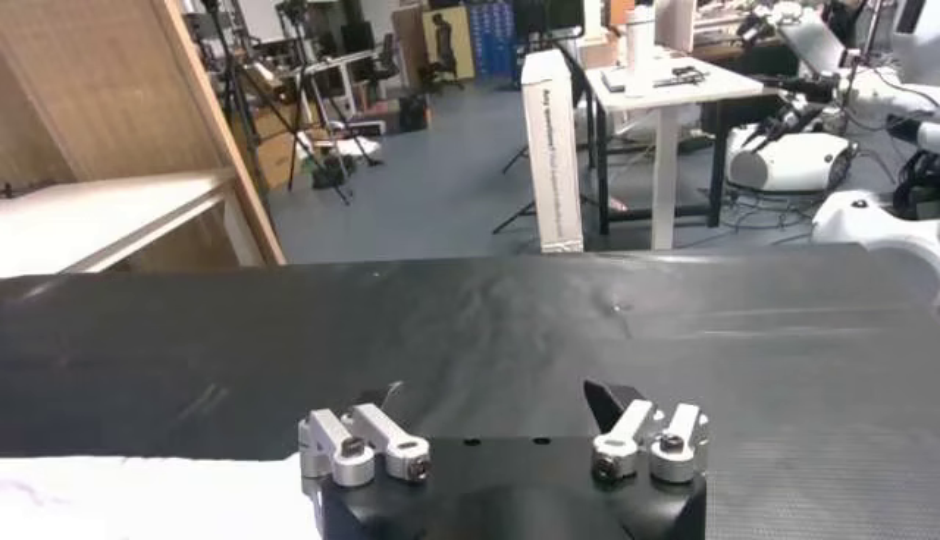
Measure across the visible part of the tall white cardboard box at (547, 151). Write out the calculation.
True size: about 11.5 cm
Edges: (529, 153), (576, 149)
Size in the image = sqrt((576 - 529)^2 + (153 - 149)^2) = 47 px
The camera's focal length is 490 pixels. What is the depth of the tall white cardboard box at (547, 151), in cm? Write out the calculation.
Distance from the camera = focal length * true size / size in the image = 490 * 11.5 / 47 = 119.9 cm
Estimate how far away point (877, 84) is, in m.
1.131
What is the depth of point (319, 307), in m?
0.548
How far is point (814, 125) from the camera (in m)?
2.504
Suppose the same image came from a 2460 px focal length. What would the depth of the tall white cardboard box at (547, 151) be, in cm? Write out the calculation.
Distance from the camera = focal length * true size / size in the image = 2460 * 11.5 / 47 = 601.9 cm
